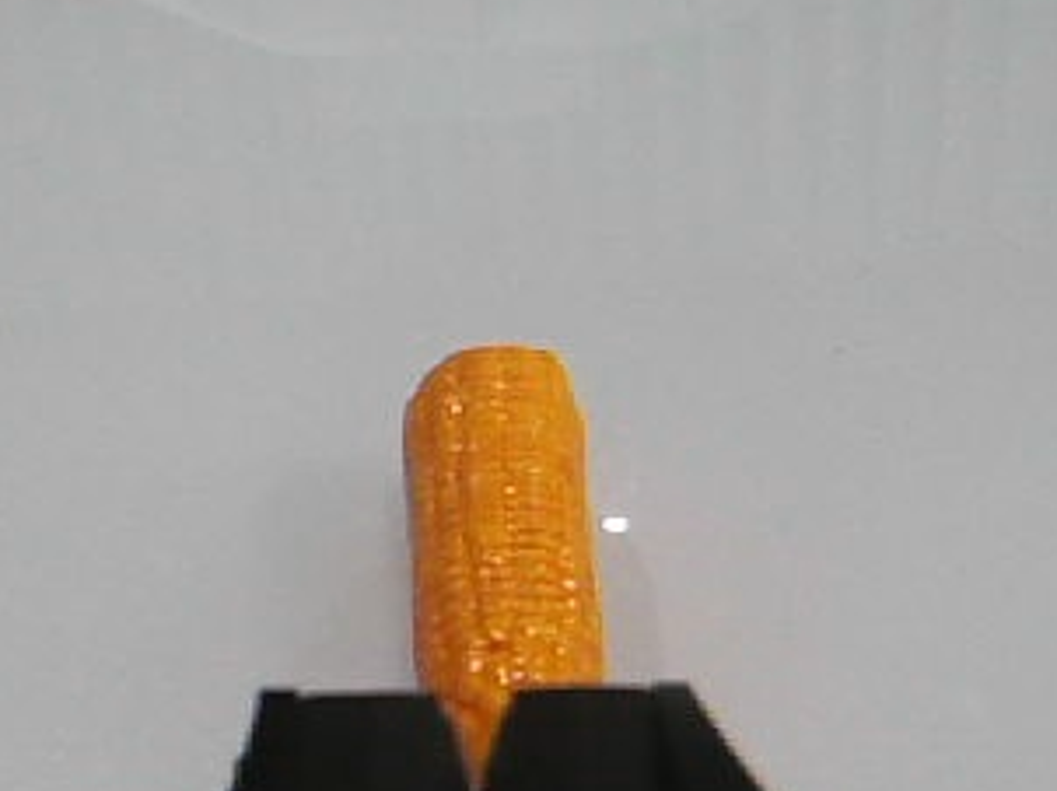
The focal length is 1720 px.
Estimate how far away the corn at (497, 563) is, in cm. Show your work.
Real span ≈ 3.8 cm
Opposite edges: (416, 571), (594, 555)
Apparent span = √((594 - 416)² + (571 - 555)²) = 179 px
Distance from the camera = focal length · real span / apparent span = 1720 · 3.8 / 179 = 36.5 cm
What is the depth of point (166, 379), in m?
0.511
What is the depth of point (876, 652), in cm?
38.1
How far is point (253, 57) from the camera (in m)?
0.752
